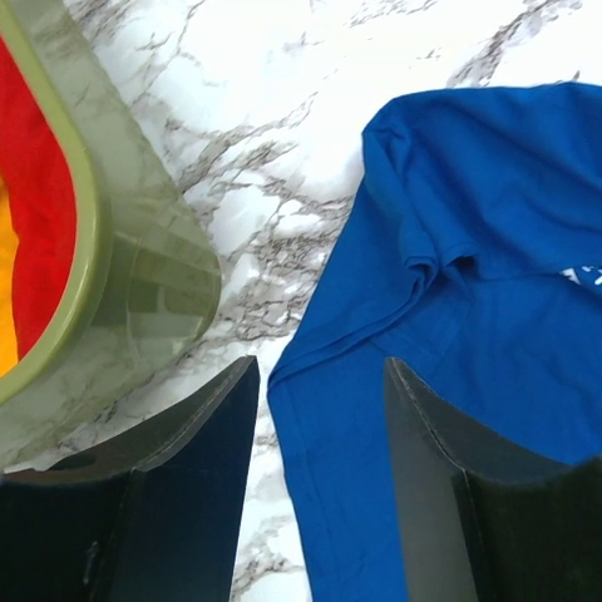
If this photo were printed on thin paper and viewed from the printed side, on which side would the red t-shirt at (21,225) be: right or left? Left.
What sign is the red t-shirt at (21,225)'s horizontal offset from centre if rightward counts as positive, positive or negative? Negative.
